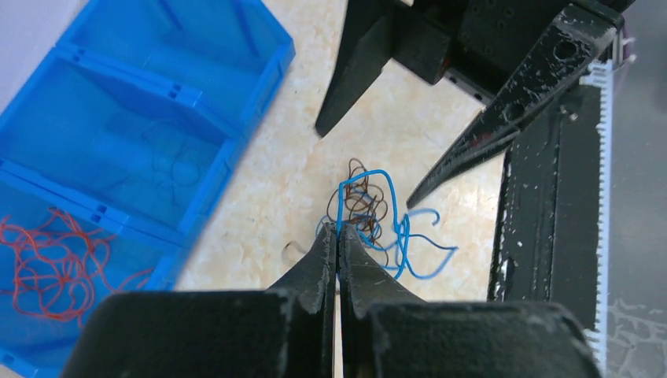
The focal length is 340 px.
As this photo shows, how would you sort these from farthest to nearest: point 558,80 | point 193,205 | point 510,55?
point 193,205 > point 510,55 > point 558,80

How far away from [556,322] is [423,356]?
0.53 inches

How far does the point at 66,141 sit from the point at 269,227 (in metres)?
0.294

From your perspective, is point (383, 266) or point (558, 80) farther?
point (383, 266)

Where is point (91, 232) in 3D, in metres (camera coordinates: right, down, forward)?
(-0.325, 0.057, 0.442)

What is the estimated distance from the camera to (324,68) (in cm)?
50.9

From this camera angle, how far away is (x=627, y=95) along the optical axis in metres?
0.474

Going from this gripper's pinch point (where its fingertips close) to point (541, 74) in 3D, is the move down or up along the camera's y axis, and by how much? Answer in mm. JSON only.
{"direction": "up", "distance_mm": 68}

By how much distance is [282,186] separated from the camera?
0.459m

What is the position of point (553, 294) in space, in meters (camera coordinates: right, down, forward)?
(0.255, 0.126, 0.400)

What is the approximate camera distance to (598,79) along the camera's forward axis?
0.480m

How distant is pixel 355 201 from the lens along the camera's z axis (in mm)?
449

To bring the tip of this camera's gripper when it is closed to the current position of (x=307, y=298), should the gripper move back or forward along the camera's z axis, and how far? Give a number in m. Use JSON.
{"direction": "back", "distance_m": 0.077}

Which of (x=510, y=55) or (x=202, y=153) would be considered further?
(x=202, y=153)

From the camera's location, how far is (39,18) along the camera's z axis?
53.6 centimetres

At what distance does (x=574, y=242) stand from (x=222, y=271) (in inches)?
17.41

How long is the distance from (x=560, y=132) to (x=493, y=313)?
1.713 feet

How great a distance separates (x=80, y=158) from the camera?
18.63 inches

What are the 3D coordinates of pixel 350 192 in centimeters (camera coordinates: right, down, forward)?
(1.5, 0.5, 44.9)

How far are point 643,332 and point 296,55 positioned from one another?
0.570m

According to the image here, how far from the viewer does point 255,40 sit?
1.570 ft

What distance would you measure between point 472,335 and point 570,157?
515 mm

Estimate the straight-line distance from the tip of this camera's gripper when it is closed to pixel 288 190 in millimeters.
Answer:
316

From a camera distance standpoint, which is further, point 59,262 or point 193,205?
point 59,262

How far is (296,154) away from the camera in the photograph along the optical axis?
47.1cm

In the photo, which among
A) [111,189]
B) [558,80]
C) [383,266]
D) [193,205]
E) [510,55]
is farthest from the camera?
[111,189]

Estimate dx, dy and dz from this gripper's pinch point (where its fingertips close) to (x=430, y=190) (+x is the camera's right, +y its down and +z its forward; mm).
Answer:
(51, -19, 41)
